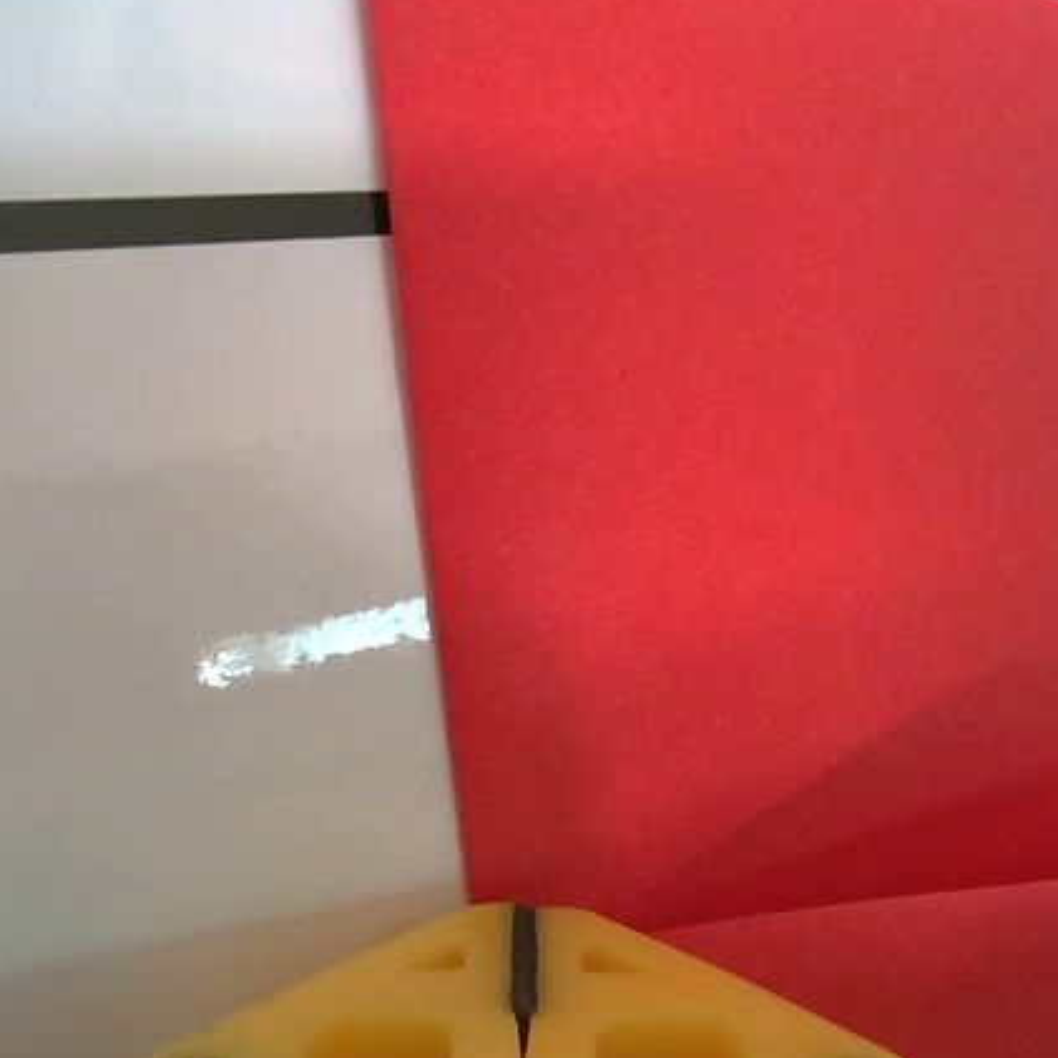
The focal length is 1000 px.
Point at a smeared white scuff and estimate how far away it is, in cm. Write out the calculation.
Position in the image: (350, 634)
Edges: (200, 669), (425, 617)
Apparent span = √((425 - 200)² + (669 - 617)²) = 231 px
True span ≈ 2.0 cm
Distance from the camera = focal length × true span / apparent span = 1000 × 2.0 / 231 = 8.7 cm
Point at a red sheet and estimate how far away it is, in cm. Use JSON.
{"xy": [830, 697], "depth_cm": 11.2}
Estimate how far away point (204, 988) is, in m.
0.084
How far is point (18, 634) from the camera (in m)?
0.078
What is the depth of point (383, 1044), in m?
0.072
